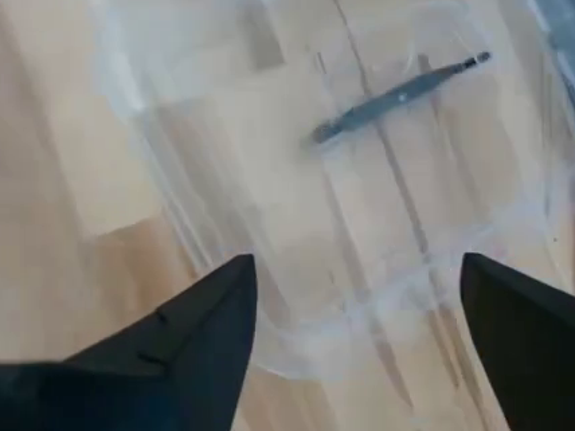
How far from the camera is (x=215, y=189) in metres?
0.226

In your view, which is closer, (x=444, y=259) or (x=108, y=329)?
(x=108, y=329)

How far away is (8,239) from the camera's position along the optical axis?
0.671 ft

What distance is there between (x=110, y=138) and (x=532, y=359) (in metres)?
0.201

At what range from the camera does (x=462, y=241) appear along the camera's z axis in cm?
25.6

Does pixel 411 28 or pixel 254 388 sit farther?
pixel 411 28

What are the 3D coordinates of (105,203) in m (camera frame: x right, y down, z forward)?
(-0.086, -0.006, 0.214)

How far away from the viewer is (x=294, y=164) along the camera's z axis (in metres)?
0.236

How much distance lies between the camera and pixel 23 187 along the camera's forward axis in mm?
207

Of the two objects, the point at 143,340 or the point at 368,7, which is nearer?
the point at 143,340

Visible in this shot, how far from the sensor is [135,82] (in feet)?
0.722

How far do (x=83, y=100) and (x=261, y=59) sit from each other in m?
0.090

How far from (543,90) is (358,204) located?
156mm

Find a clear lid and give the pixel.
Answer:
(360, 196)

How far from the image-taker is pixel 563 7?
284 mm

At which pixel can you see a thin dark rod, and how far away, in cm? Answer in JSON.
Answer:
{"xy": [399, 94], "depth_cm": 25.2}

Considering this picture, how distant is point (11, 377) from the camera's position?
37 millimetres

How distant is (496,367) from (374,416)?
6.63 inches

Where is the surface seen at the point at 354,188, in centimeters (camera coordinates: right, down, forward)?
(3.8, -1.5, 24.2)
